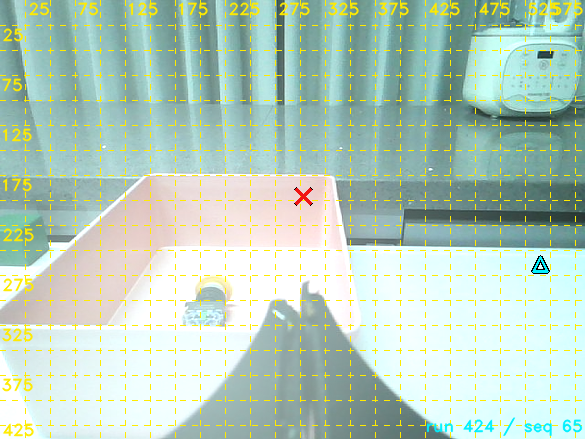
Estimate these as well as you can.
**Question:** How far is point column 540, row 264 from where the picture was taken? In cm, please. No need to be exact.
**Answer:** roughly 56 cm

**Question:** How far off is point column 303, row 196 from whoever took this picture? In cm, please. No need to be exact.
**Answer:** roughly 57 cm

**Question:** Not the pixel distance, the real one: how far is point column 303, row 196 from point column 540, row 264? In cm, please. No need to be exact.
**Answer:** roughly 30 cm

